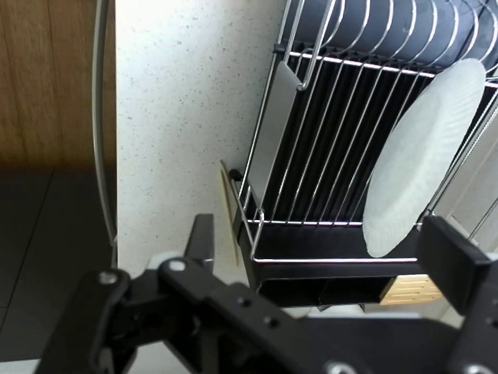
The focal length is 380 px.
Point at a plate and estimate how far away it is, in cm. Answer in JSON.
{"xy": [421, 161], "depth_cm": 34.0}
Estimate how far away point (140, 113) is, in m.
0.50
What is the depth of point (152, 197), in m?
0.58
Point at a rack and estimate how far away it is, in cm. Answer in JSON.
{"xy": [324, 139], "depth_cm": 47.3}
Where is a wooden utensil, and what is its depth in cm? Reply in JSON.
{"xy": [410, 289], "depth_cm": 53.1}
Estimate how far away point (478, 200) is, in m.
0.70
